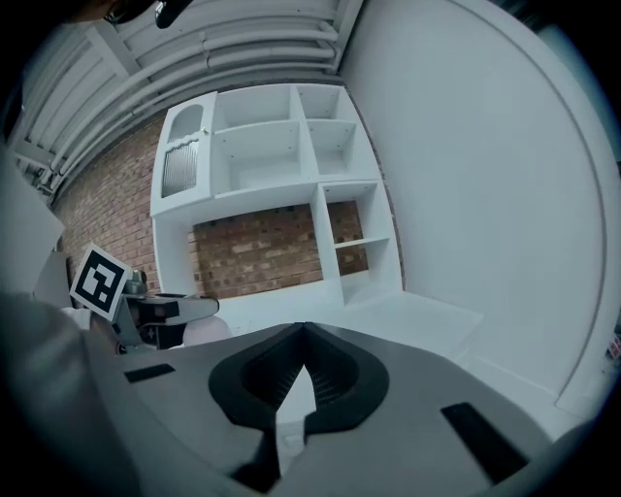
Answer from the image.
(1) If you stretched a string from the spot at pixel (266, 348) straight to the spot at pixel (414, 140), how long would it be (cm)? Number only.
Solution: 108
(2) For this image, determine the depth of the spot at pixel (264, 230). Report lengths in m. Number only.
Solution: 0.79
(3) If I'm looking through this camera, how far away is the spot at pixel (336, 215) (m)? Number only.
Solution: 0.86
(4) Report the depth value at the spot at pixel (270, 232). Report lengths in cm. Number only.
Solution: 79
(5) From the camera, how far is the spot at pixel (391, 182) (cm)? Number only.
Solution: 92
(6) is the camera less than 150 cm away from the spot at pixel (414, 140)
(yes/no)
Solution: Yes
